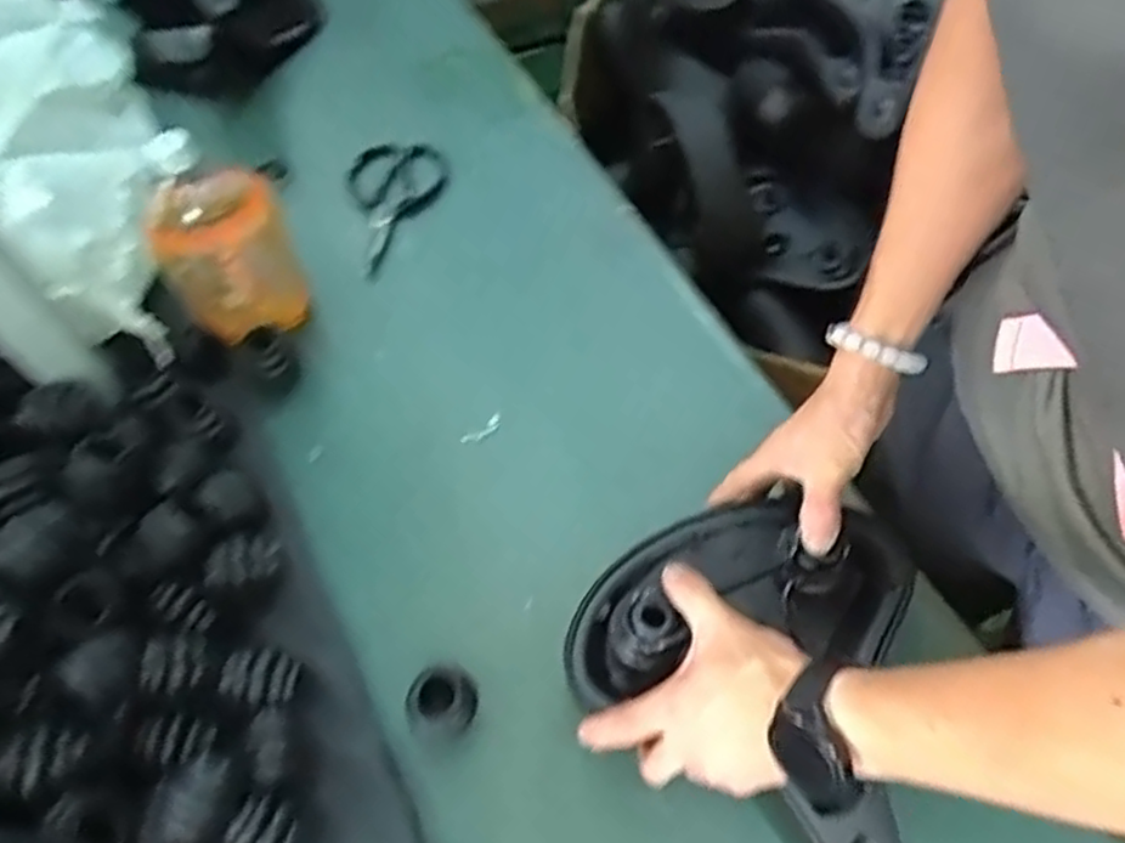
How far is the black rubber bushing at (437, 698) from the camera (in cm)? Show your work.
Opposite edges: (441, 666), (441, 738)
Physical size ≈ 5.0 cm
Apparent size = 738 - 666 = 72 px
Focal length ≈ 860 px
Depth = focal length * physical size / apparent size = 860 * 5.0 / 72 = 59.7 cm
